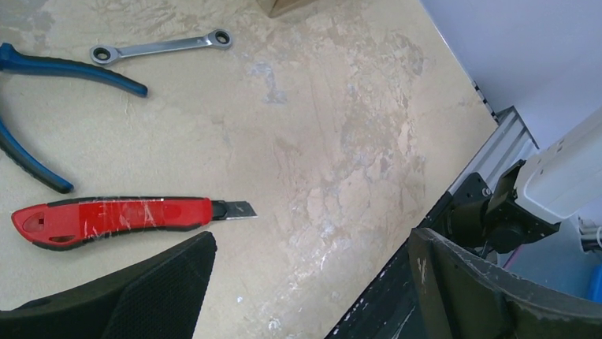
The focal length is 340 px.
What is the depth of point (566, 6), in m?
0.498
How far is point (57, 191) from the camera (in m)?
0.278
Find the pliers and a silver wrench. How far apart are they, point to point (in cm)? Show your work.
Pliers: at (13, 61), depth ~ 27.1 cm
Silver wrench: at (105, 54), depth ~ 32.1 cm
Difference across the image ~ 4.7 cm
Depth difference = 32.1 - 27.1 = 5.0 cm
Distance = sqrt(difference across the image**2 + depth difference**2) = sqrt(4.7**2 + 5.0**2) = 6.9 cm
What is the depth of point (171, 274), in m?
0.107
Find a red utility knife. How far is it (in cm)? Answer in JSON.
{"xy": [61, 225], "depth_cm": 25.8}
